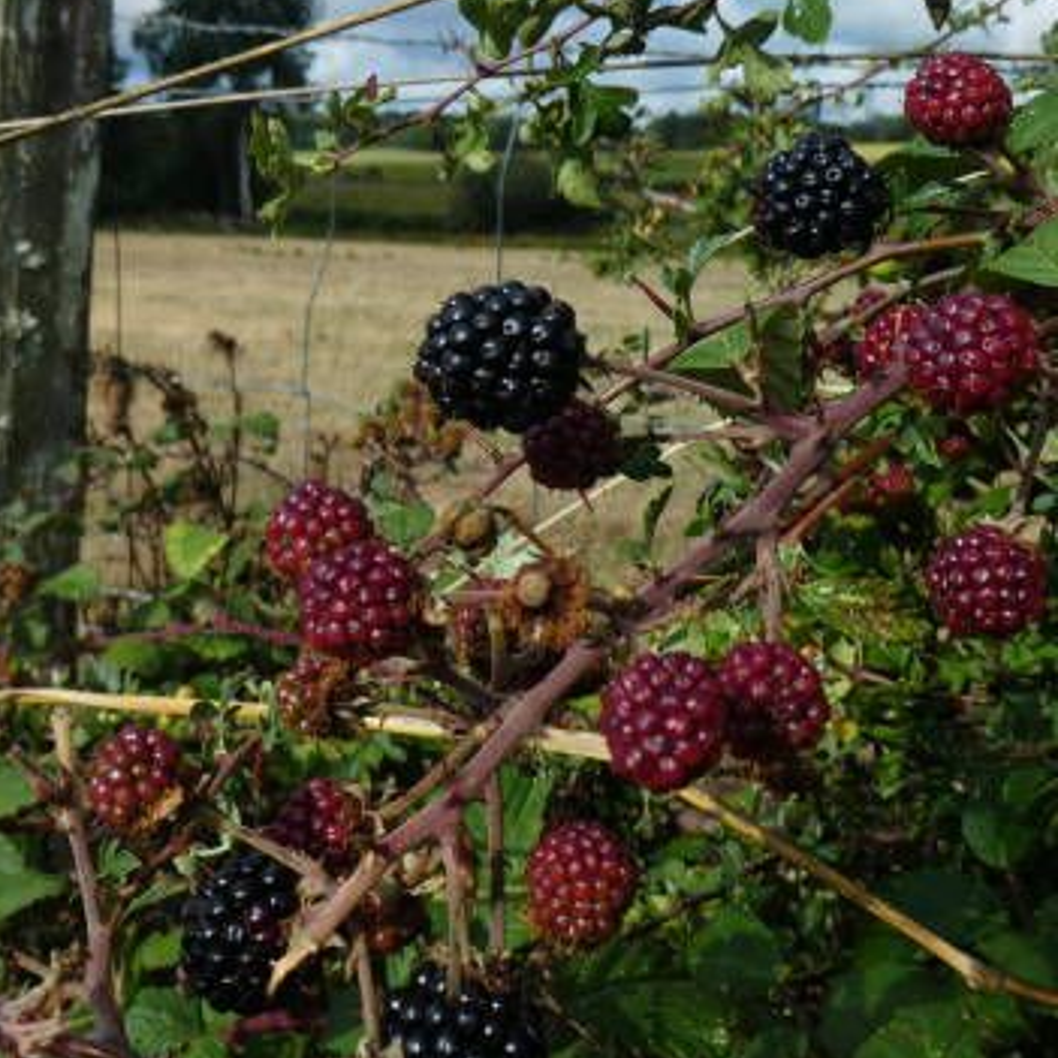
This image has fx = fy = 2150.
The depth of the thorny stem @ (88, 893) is 30.1 centimetres.
